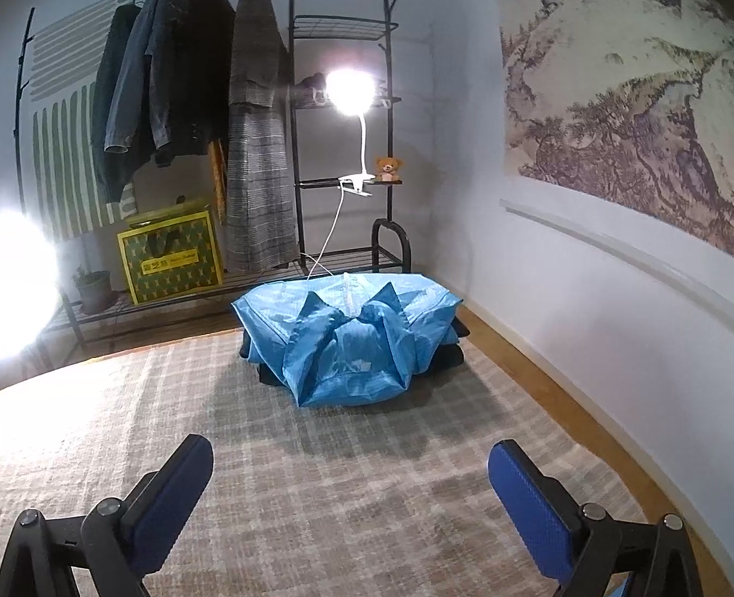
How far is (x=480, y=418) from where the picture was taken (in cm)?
40.8

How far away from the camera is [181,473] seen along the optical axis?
73 millimetres

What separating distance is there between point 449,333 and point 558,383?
787 millimetres

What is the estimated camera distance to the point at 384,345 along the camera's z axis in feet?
1.474

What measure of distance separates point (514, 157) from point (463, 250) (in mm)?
549

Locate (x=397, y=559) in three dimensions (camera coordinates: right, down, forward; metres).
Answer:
(0.031, 0.232, 0.233)

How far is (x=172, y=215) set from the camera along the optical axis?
982 millimetres

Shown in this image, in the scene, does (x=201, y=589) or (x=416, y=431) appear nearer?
(x=201, y=589)

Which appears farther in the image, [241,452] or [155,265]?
[155,265]

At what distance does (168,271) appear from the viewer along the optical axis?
99.1cm

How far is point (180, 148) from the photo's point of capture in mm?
737

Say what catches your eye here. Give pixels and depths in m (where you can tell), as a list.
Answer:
- light-blue jacket [350,337]: 0.450 m
- black clothes rack [291,125]
- landscape mural [644,98]
- clip lamp [350,93]: 0.862 m
- yellow-green box [171,256]: 0.979 m
- checked beige blanket [323,495]: 0.301 m

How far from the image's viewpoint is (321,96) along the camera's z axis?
952 mm

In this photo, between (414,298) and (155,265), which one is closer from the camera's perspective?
(414,298)

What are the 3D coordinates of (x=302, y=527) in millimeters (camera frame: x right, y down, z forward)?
(-60, 219, 263)

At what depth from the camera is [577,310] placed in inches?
36.80

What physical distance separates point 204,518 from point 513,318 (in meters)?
1.256

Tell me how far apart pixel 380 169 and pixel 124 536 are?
126.5 cm
